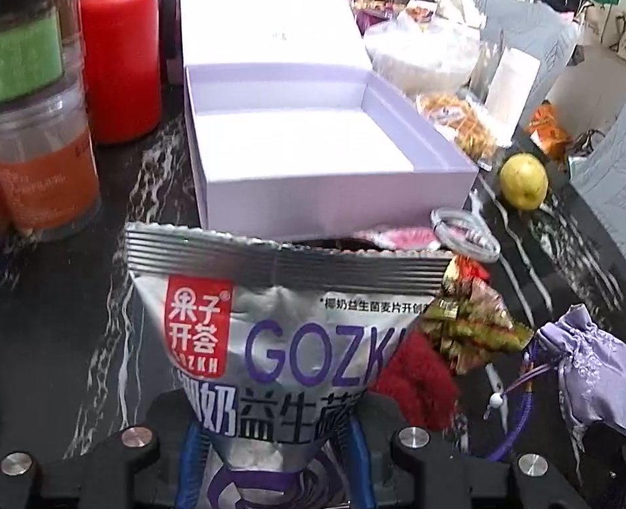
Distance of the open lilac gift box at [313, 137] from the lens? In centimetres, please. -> Estimated at 41.6 cm.
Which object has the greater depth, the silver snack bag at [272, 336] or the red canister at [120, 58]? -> The farther one is the red canister.
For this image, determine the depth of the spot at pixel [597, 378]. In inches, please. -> The spot at pixel [597, 378] sits about 5.5 in away.
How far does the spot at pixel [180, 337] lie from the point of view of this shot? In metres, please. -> That's 0.079 m.
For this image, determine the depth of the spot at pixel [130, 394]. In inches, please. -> Depth: 7.8 in.
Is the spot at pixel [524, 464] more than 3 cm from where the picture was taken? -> yes
